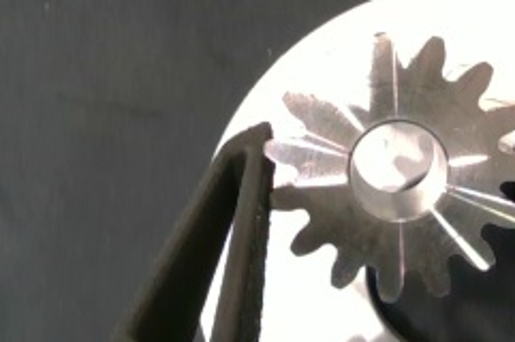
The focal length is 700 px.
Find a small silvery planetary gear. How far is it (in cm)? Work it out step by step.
Pixel: (404, 163)
Edges: (294, 240), (503, 107)
Span in the image = √((503 − 294)² + (240 − 107)²) = 248 px
Physical span ≈ 3.9 cm
Depth = focal length × physical span / span in the image = 700 × 3.9 / 248 = 11.0 cm
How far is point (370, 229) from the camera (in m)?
0.110
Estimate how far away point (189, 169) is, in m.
0.182
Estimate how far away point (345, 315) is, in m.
0.174
